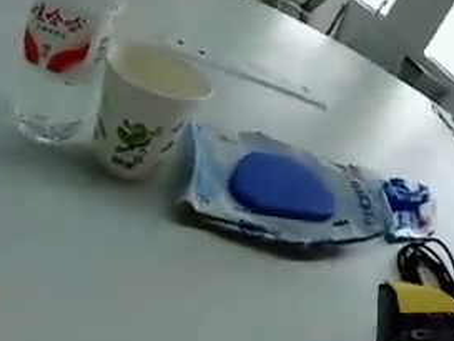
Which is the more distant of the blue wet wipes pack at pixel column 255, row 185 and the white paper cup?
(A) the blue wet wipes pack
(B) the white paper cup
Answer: (A)
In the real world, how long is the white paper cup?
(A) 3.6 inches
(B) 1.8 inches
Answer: (A)
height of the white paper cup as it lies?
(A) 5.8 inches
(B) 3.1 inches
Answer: (B)
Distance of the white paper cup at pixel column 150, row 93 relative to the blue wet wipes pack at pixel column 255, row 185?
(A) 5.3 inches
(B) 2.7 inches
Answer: (A)
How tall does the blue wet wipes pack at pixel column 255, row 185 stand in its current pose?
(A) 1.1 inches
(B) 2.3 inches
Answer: (A)
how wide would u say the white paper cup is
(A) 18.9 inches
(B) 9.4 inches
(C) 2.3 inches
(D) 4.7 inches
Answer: (C)
